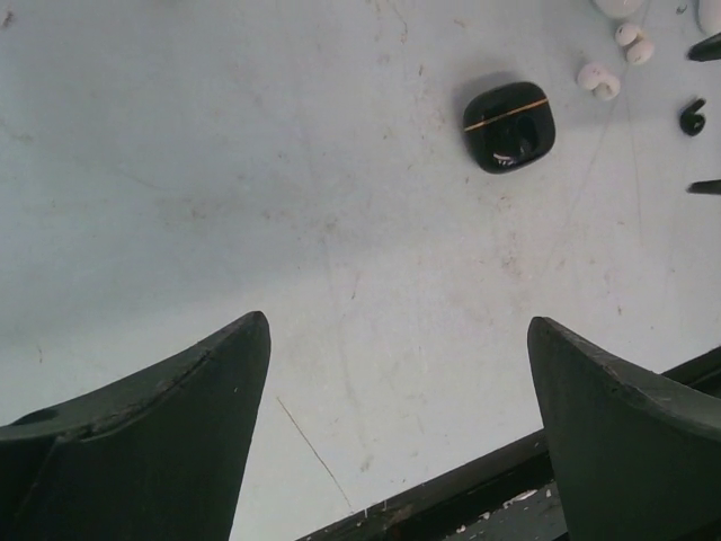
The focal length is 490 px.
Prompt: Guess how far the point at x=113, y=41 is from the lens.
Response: That's 20.5 centimeters.

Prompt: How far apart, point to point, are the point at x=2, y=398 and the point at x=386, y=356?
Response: I'd say 16.2 centimeters.

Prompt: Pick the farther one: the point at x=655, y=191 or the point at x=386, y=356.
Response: The point at x=655, y=191 is further away.

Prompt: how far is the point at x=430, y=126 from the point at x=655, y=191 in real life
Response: Somewhere around 17.9 centimeters.

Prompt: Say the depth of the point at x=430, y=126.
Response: Its depth is about 25.6 centimeters.

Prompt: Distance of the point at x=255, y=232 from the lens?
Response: About 22.8 centimeters from the camera.

